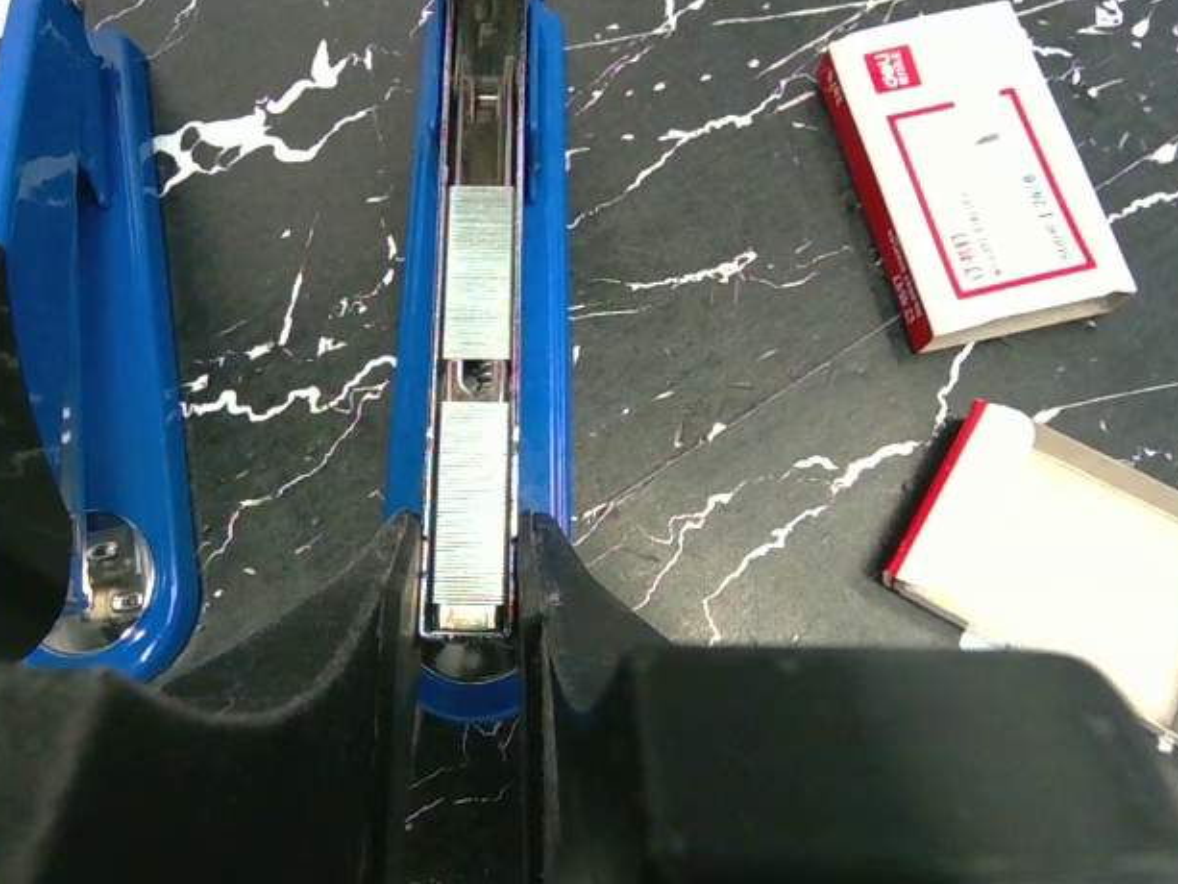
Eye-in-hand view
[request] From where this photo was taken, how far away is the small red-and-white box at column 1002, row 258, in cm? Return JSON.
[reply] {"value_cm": 15.8}
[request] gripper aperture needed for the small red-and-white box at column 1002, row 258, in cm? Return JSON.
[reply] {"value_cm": 4.1}
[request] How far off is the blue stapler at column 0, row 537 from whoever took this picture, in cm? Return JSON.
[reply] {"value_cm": 12.1}
